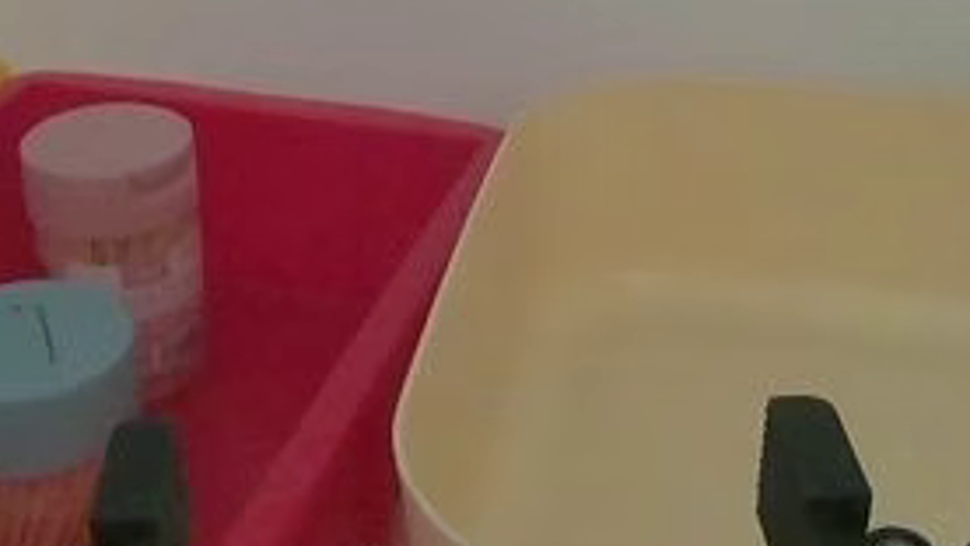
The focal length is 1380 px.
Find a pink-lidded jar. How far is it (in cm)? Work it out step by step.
Pixel: (113, 211)
Edges: (41, 256), (201, 248)
Apparent span = √((201 - 41)² + (256 - 248)²) = 160 px
True span ≈ 4.6 cm
Distance from the camera = focal length · true span / apparent span = 1380 · 4.6 / 160 = 39.7 cm
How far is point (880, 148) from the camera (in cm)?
44.9
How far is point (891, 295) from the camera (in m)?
0.46
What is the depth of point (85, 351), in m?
0.30
